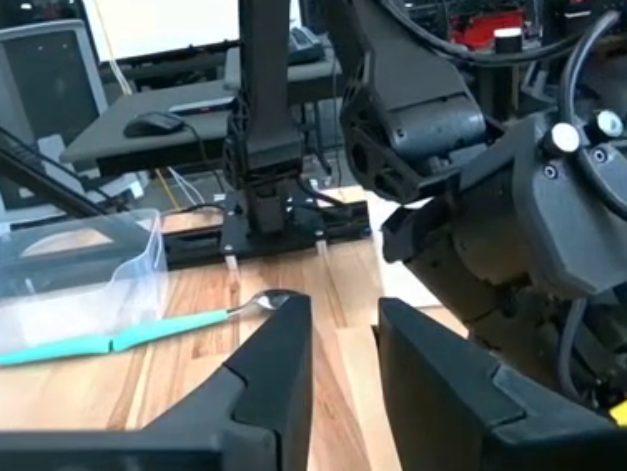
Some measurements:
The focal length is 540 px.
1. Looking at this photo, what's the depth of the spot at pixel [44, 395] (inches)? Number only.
18.0
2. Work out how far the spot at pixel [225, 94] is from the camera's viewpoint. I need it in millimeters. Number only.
1200
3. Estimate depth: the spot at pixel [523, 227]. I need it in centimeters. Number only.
22.7
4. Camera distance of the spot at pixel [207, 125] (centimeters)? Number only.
101.5
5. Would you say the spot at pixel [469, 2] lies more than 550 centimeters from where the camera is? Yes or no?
no
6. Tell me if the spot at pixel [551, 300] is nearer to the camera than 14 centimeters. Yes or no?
no
